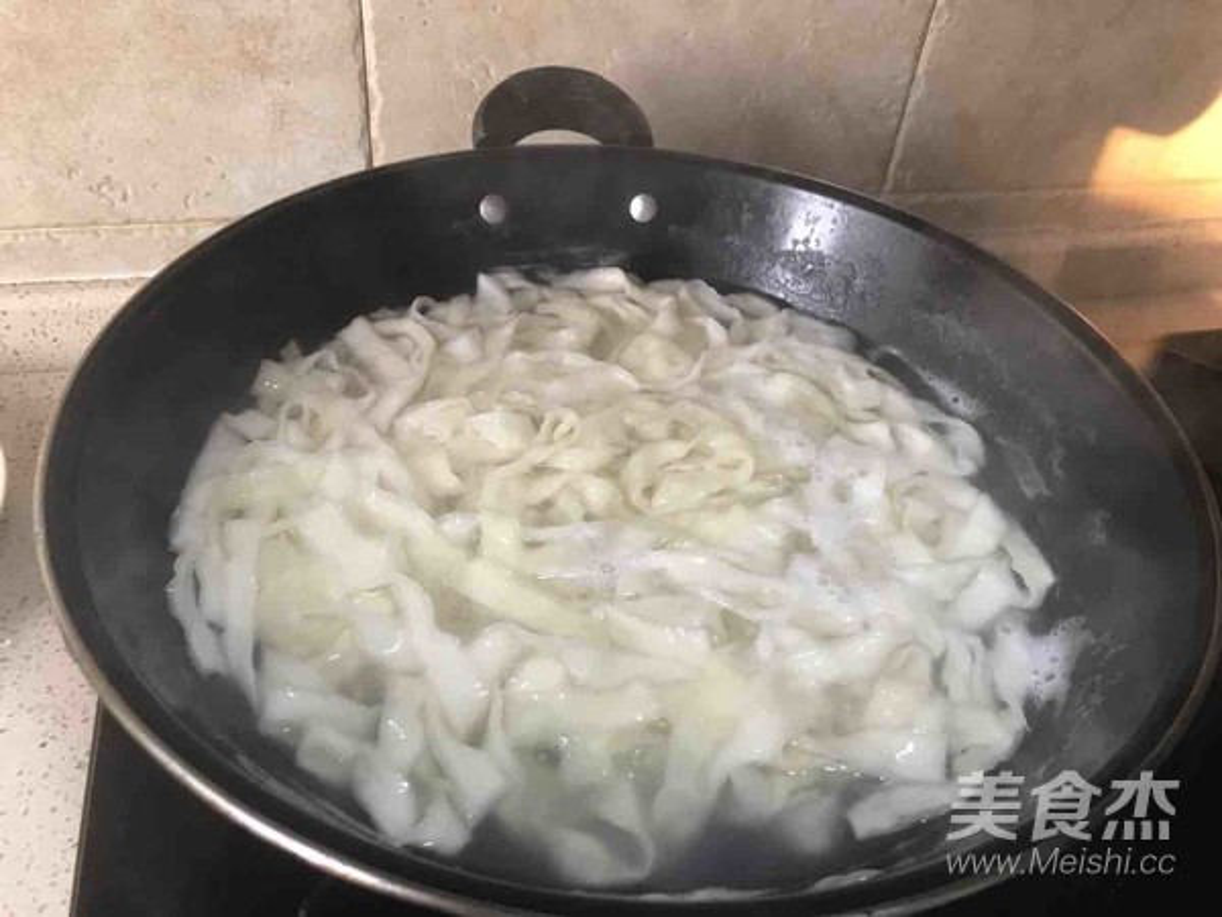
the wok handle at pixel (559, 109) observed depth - 80.0 centimetres
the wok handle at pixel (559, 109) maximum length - 7.2 centimetres
